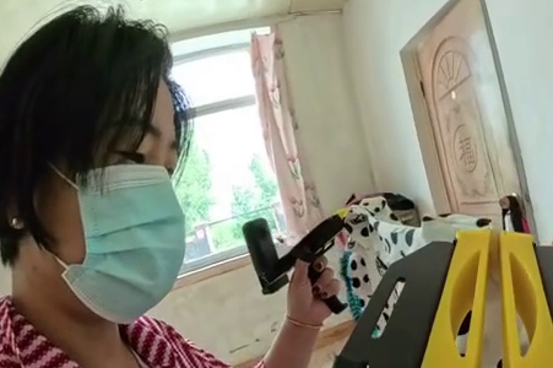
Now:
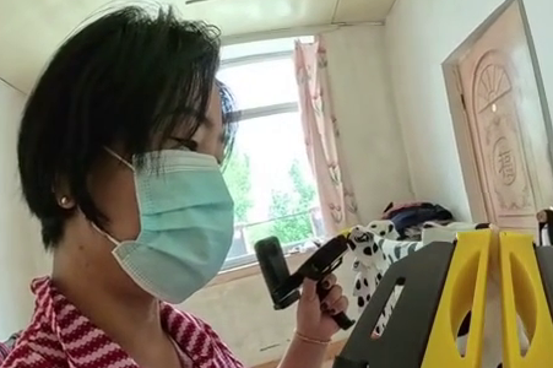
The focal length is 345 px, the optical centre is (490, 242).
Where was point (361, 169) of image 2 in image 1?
[321, 162]
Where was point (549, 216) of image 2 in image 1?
[512, 202]
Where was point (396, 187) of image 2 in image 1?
[358, 178]
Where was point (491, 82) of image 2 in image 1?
[450, 69]
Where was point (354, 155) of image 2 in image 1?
[314, 147]
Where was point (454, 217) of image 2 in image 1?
[416, 207]
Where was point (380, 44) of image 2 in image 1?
[338, 33]
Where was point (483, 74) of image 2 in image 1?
[442, 61]
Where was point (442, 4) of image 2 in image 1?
out of view
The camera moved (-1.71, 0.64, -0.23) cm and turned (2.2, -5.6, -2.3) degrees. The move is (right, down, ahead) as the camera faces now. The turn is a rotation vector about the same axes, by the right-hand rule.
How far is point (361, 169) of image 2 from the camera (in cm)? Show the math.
Match in image 1: (321, 162)
Lens distortion: too large to triangulate
Estimated depth ≈ 306.7 cm
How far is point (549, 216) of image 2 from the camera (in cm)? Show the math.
Match in image 1: (512, 202)
Lens distortion: small
With the camera's turn undone = (512, 202) rotated by (-2.2, 5.6, 2.3) degrees = (547, 217)
Parallax in x = 547 - 549 = -2 px, too small to triangulate
Estimated depth ≈ 178.0 cm
